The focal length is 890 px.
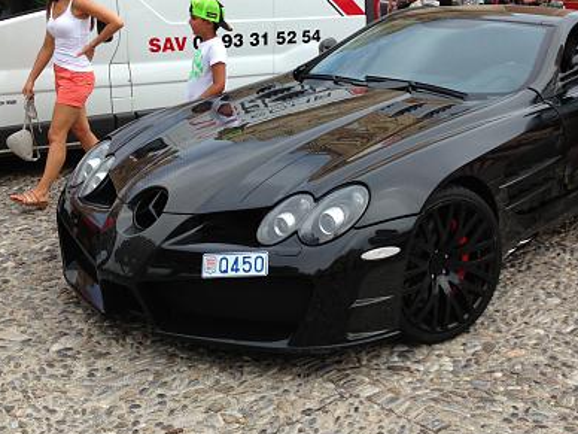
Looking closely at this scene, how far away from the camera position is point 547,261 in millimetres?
4771

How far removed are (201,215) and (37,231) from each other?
2259 millimetres

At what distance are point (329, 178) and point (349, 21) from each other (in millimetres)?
4724

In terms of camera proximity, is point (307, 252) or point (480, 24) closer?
point (307, 252)

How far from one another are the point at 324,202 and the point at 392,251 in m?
0.32

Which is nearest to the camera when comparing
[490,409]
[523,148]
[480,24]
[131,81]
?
[490,409]

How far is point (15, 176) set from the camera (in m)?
6.83

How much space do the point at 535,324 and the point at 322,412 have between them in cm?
125

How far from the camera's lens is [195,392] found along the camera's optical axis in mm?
3361

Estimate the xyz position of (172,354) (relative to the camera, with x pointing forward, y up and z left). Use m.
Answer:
(3.66, -0.56, 0.47)

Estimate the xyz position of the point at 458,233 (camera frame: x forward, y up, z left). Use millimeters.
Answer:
(3676, -69, -706)

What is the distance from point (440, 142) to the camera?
3.73 meters

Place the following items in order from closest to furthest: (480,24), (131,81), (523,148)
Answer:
(523,148) → (480,24) → (131,81)

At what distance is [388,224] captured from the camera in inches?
132

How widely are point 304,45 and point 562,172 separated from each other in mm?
3654

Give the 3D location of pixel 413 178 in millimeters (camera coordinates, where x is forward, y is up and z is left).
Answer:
(3516, 155, -497)

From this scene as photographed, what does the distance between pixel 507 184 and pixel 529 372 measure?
0.91m

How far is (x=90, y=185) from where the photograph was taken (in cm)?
407

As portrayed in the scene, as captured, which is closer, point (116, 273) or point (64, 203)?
point (116, 273)

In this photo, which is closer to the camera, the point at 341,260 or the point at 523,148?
the point at 341,260

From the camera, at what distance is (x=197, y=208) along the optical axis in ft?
11.2

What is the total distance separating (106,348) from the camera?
3.73 m

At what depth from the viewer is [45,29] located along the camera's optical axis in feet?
21.1
